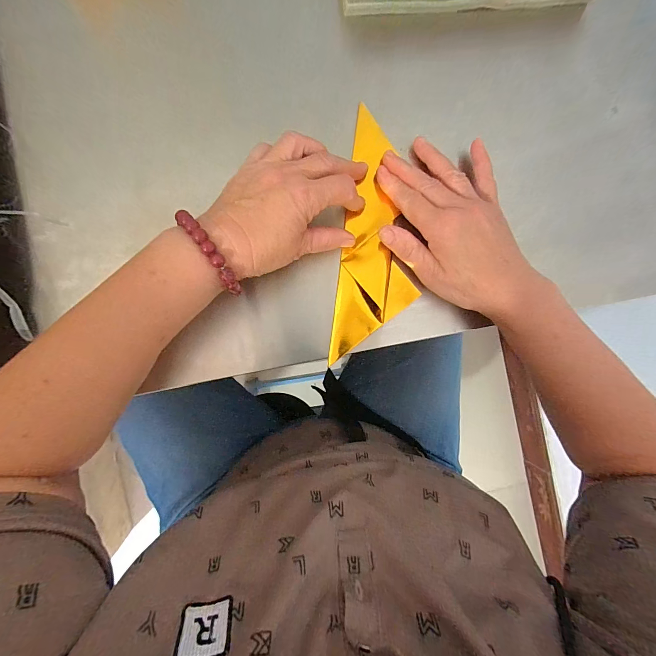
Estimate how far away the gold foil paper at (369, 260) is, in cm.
30.3
